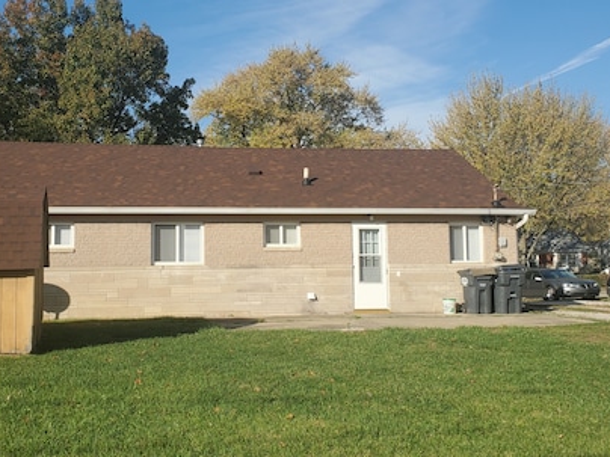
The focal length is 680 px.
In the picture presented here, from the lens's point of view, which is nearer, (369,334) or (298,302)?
(369,334)

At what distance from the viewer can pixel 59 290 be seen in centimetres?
1577

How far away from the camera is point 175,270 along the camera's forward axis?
1652cm

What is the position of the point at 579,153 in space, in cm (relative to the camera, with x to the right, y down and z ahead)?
(1426, -395, 3685)

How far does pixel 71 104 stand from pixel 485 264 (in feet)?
73.6

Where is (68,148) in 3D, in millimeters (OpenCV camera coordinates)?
(-6968, -2364, 19498)

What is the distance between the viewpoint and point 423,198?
18.3 meters

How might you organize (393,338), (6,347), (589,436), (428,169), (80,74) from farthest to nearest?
(80,74) → (428,169) → (393,338) → (6,347) → (589,436)

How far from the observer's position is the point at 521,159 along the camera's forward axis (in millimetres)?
36461

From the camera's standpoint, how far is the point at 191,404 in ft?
21.3

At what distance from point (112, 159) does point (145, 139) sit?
15.9 meters

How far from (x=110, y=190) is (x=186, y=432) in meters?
12.2

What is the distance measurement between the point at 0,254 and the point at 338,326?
6.91 metres

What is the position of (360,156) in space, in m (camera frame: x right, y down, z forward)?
(1.69, -2.25, 21.28)

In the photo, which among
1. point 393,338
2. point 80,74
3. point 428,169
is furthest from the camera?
point 80,74

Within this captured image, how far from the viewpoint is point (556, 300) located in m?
25.0

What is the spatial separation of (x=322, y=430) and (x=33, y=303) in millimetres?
5766

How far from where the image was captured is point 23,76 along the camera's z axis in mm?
35679

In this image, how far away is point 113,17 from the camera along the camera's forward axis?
37026 millimetres

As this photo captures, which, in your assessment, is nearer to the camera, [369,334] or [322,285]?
[369,334]

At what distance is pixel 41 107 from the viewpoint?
32916mm

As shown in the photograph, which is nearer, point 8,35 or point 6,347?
point 6,347

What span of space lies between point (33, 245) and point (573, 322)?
10978mm
